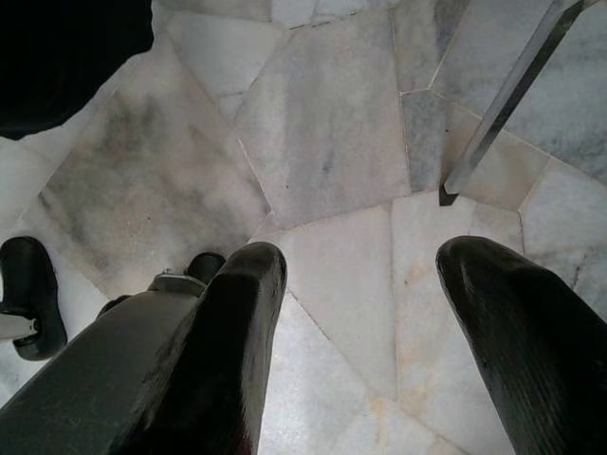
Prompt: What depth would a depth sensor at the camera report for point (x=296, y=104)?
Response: 24.6 inches

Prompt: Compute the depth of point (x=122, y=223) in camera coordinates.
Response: 23.9 inches

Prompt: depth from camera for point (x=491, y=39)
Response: 25.4 inches

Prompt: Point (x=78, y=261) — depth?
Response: 23.7 inches

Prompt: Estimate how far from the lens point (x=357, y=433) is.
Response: 25.7 inches

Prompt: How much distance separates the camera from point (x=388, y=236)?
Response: 25.3 inches

